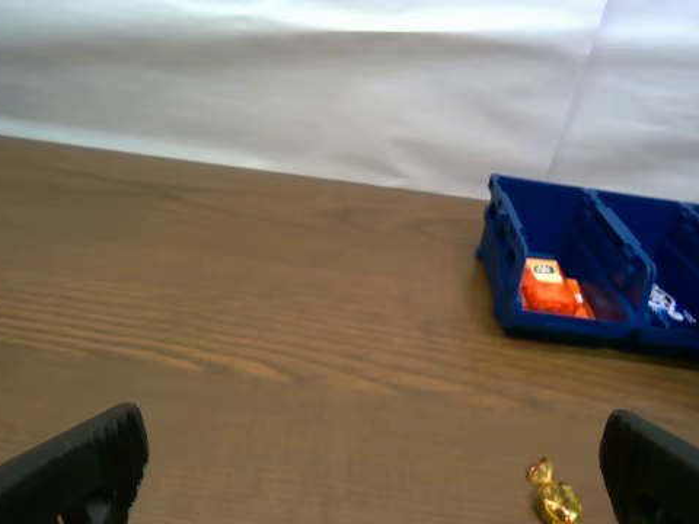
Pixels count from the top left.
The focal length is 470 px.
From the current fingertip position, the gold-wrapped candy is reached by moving 10 cm right, 16 cm down and 11 cm forward.
